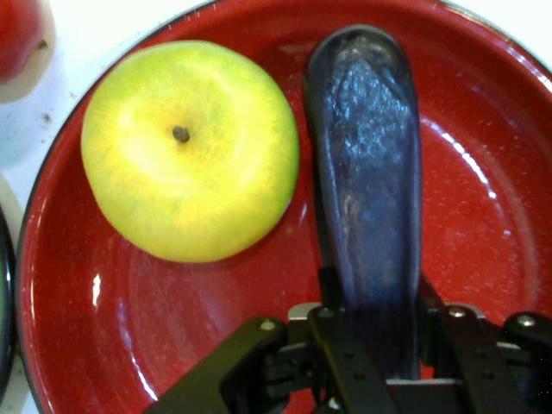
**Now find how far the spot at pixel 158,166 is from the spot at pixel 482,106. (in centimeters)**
Around 14.1 cm.

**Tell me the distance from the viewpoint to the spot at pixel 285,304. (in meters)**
It's roughly 0.235 m from the lens.

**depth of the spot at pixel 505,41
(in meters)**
About 0.205 m from the camera.

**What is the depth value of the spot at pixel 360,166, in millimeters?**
156 mm or so.

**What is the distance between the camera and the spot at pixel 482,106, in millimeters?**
Maybe 227 mm.

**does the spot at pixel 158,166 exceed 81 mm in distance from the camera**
Yes

